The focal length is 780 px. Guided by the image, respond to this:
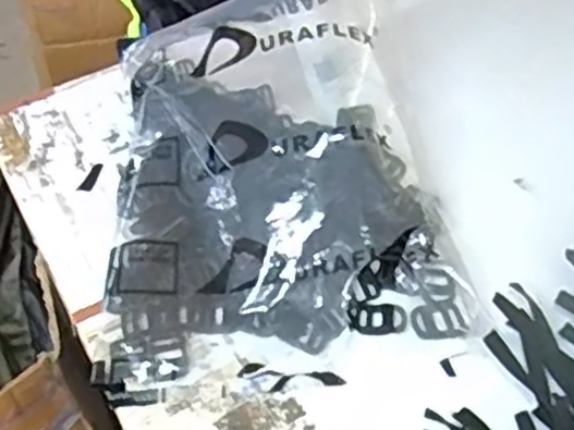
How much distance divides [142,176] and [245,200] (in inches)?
3.75

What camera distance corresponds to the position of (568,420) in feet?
1.621

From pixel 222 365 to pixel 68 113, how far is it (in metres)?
0.311

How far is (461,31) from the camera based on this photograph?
2.539 feet

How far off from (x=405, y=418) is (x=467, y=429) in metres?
0.040

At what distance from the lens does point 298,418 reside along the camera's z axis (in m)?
0.518

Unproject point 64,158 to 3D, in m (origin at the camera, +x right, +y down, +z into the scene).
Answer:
(-0.198, -0.050, 0.687)

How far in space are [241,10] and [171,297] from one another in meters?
0.246

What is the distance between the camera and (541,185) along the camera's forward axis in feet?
2.150

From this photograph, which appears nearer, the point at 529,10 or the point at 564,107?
the point at 564,107

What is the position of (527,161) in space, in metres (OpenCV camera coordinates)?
(0.207, -0.046, 0.672)

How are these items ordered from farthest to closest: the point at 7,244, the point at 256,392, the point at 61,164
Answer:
the point at 7,244 → the point at 61,164 → the point at 256,392

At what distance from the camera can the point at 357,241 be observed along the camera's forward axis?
54.3cm

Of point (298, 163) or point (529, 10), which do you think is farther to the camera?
point (529, 10)

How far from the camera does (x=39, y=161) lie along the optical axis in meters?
0.686

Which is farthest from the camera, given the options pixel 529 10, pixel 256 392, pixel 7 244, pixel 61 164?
pixel 7 244

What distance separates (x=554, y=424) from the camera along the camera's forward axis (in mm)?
494

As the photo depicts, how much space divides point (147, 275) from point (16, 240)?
1.700ft

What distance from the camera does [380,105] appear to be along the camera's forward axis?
678mm

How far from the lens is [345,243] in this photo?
0.545 meters

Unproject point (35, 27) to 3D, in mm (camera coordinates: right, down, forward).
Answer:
(-449, -334, 1370)

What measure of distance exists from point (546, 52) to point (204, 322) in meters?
0.434

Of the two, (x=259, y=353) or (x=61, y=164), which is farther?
(x=61, y=164)
